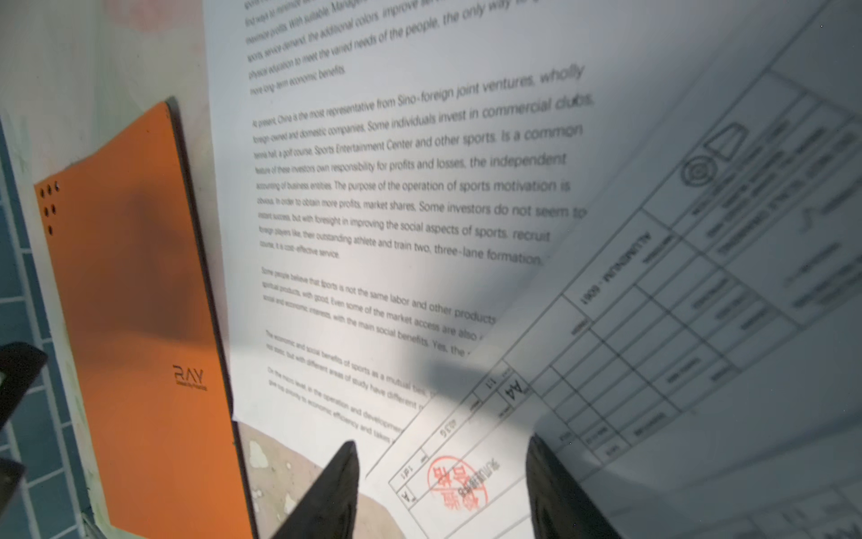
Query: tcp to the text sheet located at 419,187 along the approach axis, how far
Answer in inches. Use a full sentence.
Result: Along the tool axis, the text sheet located at 419,187 sits beyond the tool tip by 1.6 in.
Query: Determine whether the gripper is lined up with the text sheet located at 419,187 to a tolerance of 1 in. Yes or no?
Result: No.
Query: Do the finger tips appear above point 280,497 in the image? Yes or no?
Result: Yes.
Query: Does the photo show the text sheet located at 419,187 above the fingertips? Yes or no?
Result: Yes.
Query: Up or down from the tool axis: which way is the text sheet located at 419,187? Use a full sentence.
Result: For pointing at the text sheet located at 419,187, the required vertical shift in the end effector's frame is up.
